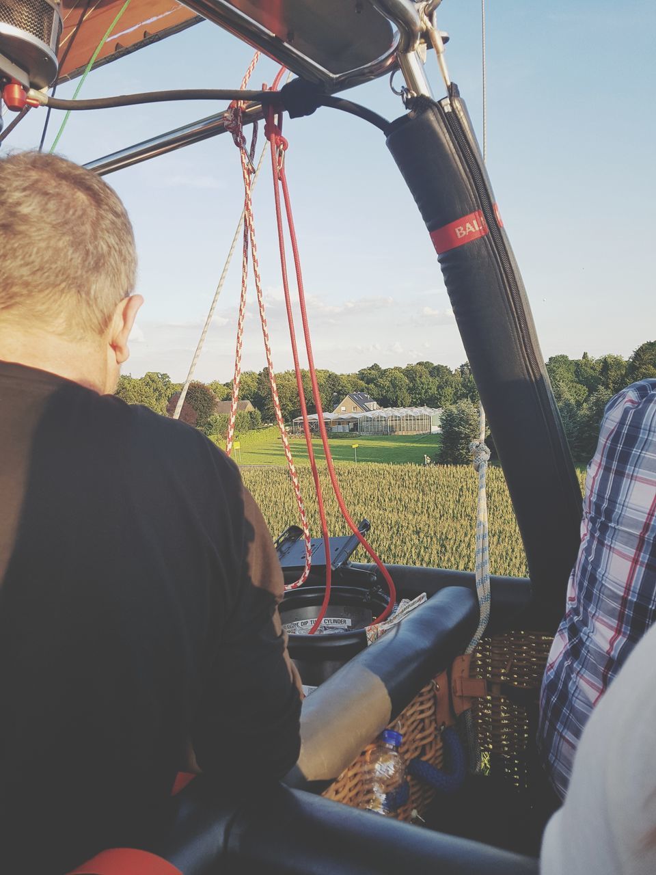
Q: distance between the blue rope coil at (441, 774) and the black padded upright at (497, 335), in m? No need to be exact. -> About 1.1m.
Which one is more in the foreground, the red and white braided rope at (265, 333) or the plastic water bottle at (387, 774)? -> The plastic water bottle.
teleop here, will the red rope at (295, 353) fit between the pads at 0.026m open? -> Yes.
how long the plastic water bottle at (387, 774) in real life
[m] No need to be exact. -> About 0.2m.
